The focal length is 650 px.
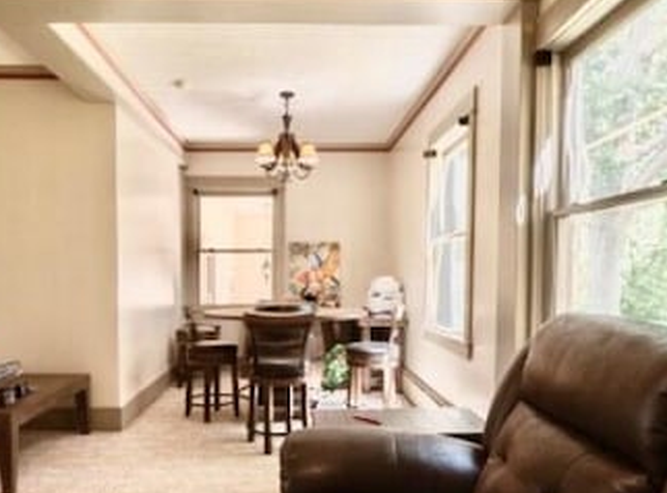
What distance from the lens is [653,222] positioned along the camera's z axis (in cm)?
222

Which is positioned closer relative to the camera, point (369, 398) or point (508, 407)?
point (508, 407)

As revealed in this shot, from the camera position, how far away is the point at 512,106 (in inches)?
125

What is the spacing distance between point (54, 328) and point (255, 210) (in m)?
3.37

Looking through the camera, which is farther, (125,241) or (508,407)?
(125,241)

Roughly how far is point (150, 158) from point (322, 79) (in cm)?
183

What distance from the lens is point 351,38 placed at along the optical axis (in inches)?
162

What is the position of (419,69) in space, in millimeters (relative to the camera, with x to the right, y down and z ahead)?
(592, -1223, 4771)

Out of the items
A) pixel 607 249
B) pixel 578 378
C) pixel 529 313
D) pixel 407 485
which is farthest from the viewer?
pixel 529 313

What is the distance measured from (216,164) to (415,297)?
2.86 m

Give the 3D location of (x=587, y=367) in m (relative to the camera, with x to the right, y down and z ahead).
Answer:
(0.57, 0.28, 1.47)

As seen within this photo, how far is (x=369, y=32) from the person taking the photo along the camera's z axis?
401 centimetres

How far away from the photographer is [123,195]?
483 centimetres

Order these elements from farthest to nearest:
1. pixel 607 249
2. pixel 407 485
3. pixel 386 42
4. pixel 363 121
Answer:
pixel 363 121 → pixel 386 42 → pixel 607 249 → pixel 407 485

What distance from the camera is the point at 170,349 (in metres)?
6.56

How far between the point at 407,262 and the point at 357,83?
6.71ft

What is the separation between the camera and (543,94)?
3022 mm

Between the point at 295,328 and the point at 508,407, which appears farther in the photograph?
the point at 295,328

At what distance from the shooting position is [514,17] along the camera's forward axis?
314 centimetres

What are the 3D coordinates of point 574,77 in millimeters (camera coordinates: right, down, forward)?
(1013, -699, 2896)

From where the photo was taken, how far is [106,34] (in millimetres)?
3949

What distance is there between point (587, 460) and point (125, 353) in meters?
4.03

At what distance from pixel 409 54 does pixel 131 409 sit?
326 cm
